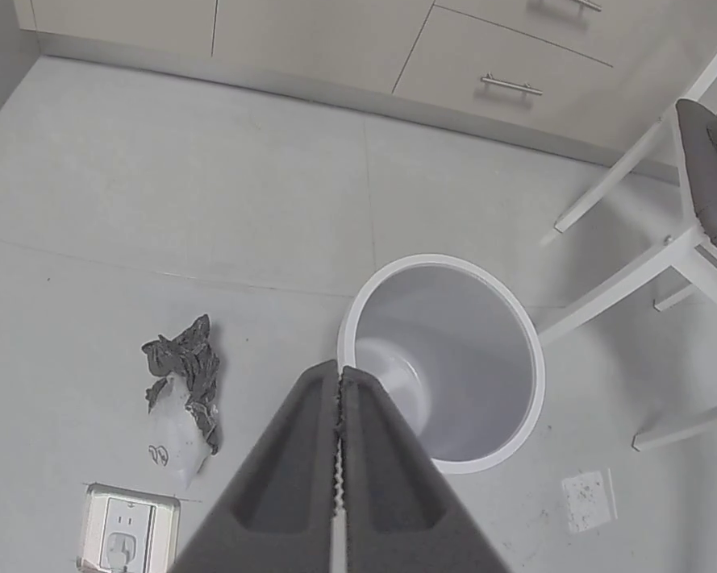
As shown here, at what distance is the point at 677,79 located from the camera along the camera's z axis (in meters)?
0.77

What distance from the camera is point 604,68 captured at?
0.74 m

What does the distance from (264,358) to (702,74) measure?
33.68 inches

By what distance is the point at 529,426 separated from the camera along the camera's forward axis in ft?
1.41

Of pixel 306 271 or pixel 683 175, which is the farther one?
pixel 306 271

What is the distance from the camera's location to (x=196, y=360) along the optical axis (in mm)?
493

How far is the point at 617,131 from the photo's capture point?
923 mm

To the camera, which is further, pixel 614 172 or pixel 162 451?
pixel 614 172

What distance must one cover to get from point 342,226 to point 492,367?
0.37 m

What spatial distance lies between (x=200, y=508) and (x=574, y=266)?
2.790ft

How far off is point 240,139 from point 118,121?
0.25 meters

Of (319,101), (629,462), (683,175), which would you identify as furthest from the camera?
(319,101)

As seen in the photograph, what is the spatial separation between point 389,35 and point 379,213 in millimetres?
338

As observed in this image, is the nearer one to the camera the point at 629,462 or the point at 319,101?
the point at 629,462

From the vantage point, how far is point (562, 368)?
778 mm

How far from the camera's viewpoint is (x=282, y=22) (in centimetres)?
62.4

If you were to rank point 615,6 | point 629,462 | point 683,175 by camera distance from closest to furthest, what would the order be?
point 683,175
point 615,6
point 629,462

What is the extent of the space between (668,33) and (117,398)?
1.19 meters

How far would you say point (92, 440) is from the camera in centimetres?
49.4

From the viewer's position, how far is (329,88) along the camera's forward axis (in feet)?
2.72

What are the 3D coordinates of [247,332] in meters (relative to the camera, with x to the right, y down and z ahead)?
(-0.164, 0.072, 0.627)

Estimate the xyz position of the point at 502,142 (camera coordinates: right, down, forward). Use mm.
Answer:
(383, -360, 1020)

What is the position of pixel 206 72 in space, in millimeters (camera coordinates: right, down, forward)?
(-326, -442, 768)
